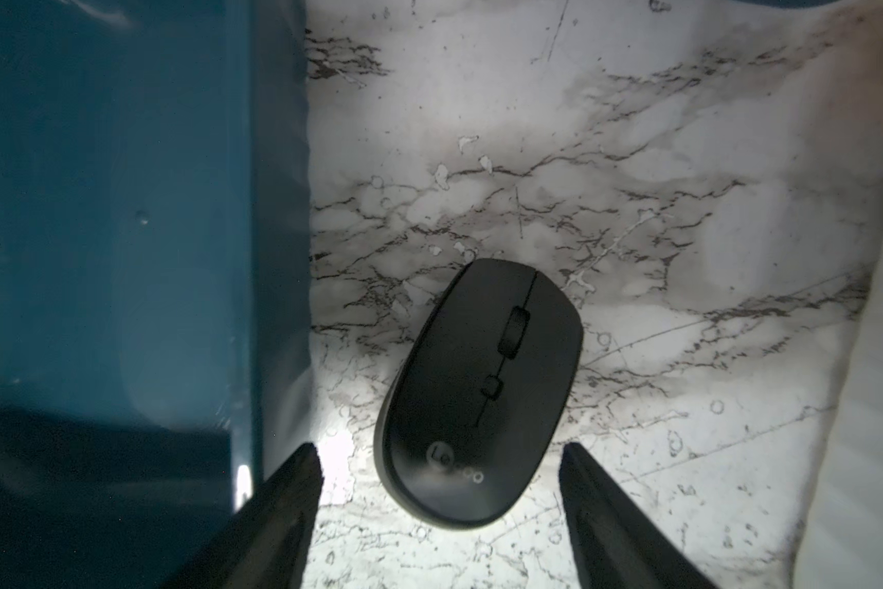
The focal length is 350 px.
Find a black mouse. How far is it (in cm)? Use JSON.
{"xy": [472, 410], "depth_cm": 11.6}
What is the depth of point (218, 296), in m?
0.145
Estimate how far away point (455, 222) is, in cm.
14.3
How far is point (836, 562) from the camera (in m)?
0.129
